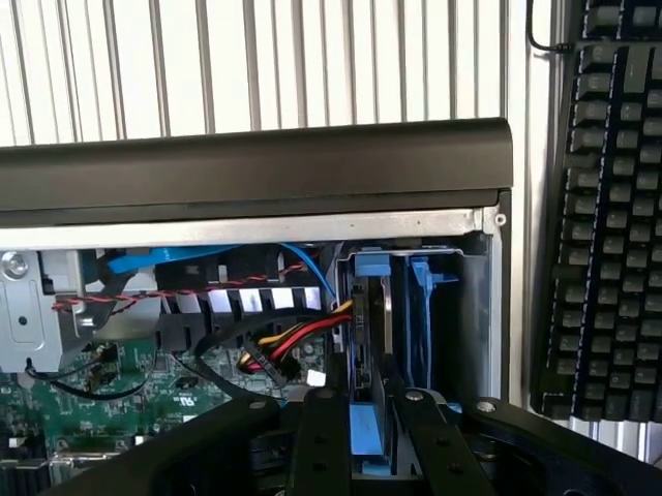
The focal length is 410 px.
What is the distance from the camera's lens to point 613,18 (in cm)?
28.0

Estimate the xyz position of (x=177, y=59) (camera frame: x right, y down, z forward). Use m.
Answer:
(-0.130, -0.164, 0.343)

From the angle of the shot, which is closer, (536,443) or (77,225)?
(536,443)

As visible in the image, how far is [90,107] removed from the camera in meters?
0.352

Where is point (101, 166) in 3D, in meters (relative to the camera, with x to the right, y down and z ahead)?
(-0.101, -0.038, 0.179)

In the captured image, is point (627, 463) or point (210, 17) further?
point (210, 17)

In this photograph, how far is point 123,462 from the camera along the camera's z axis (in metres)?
0.076

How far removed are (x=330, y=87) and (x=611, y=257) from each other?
25.9cm

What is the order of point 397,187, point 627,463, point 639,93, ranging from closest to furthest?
1. point 627,463
2. point 397,187
3. point 639,93

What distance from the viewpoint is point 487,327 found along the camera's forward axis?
0.202 meters

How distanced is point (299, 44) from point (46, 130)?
9.31 inches

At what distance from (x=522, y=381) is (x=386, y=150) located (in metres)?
0.284

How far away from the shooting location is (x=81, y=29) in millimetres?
345

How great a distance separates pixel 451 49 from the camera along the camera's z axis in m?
0.328

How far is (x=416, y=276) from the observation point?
211mm

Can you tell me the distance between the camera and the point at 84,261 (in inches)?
7.77

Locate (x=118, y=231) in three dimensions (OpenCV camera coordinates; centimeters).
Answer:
(-9.6, -0.9, 18.3)

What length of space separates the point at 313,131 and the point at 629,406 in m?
0.334

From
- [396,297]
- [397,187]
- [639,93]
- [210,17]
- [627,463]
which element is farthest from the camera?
[210,17]

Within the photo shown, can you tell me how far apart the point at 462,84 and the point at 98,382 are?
40.3cm

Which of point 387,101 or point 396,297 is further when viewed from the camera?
point 387,101

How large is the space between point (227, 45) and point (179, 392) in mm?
302

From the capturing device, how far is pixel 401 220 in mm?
173
